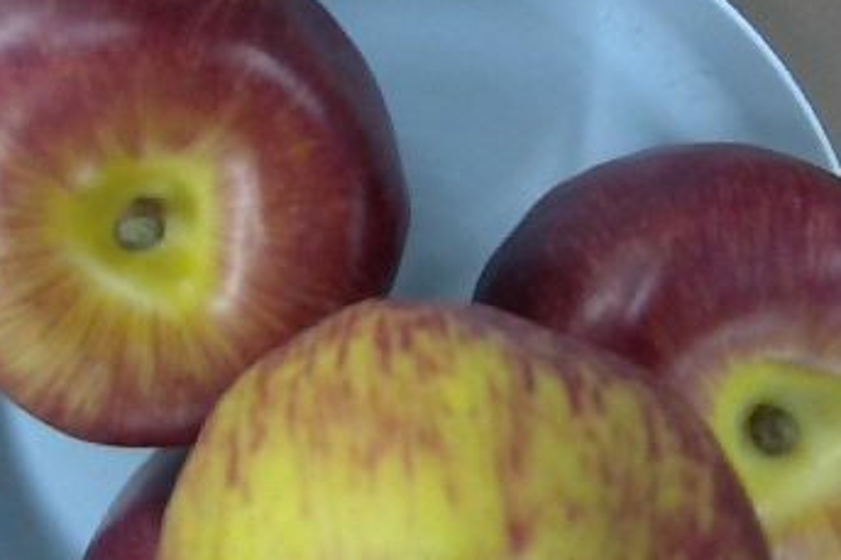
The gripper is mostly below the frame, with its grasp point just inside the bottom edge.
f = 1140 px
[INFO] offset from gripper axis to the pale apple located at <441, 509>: left: 0.005m / up: 0.029m
